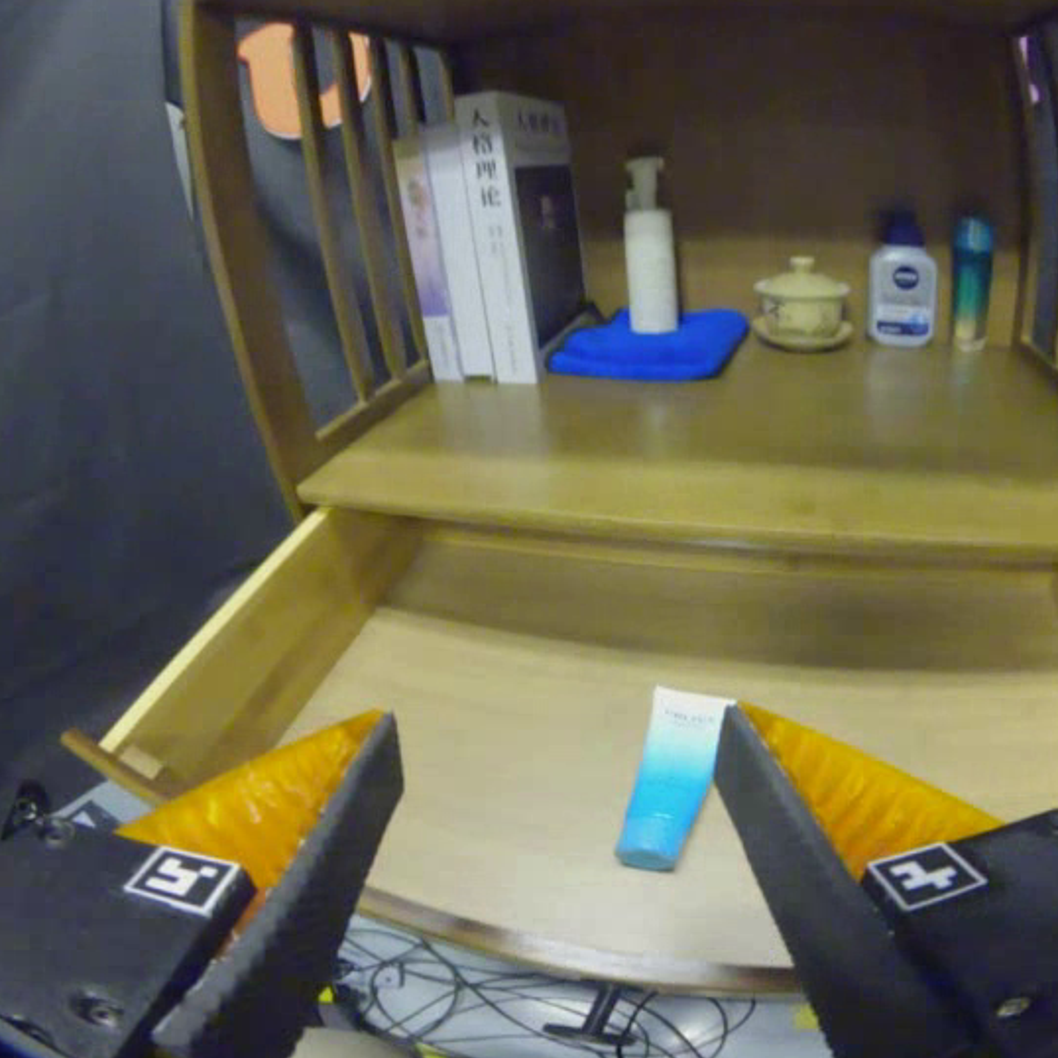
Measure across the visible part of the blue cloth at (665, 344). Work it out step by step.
True span ≈ 14.2 cm
Edges: (563, 344), (736, 344)
Apparent span = 736 − 563 = 173 px
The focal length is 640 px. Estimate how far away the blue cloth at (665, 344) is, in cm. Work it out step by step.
Depth = focal length × true span ÷ apparent span = 640 × 14.2 ÷ 173 = 52.5 cm
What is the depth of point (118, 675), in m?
1.039
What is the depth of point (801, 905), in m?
0.075
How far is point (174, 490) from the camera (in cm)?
111.8
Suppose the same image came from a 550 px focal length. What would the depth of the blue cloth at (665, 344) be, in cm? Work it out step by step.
Depth = focal length × true span ÷ apparent span = 550 × 14.2 ÷ 173 = 45.1 cm
